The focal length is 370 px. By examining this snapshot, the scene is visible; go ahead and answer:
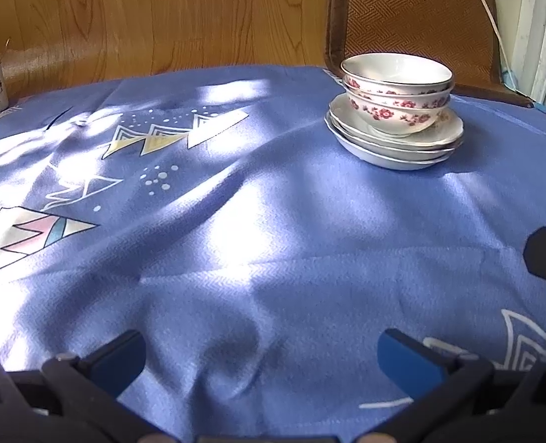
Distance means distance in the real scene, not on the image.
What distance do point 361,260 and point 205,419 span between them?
12.4 centimetres

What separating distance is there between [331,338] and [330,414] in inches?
1.53

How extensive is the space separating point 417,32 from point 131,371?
703 millimetres

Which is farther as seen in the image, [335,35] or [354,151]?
[335,35]

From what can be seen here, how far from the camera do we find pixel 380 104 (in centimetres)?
26.0

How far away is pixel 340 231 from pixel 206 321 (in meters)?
0.102

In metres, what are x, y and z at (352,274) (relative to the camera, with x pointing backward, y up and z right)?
(-0.204, -0.029, 0.044)

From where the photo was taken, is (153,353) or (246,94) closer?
(153,353)

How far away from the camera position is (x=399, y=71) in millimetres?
304

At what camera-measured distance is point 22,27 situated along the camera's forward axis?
1.692ft

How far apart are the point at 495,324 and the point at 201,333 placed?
0.165m

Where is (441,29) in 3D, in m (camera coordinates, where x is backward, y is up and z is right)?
(-0.588, 0.371, 0.318)

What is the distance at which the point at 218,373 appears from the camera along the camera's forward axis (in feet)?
0.517

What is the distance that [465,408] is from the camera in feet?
0.225

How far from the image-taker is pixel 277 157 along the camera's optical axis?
29.9 cm

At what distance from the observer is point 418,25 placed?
0.586 m

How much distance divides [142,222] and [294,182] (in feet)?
0.369

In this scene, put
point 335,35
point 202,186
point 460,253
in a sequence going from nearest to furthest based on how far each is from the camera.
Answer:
1. point 460,253
2. point 202,186
3. point 335,35

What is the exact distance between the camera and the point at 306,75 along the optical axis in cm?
52.8

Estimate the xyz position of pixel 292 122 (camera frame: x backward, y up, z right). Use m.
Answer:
(-0.358, 0.098, 0.020)

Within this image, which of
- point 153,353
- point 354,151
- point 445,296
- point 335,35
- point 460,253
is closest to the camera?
point 153,353

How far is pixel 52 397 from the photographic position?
0.074 metres
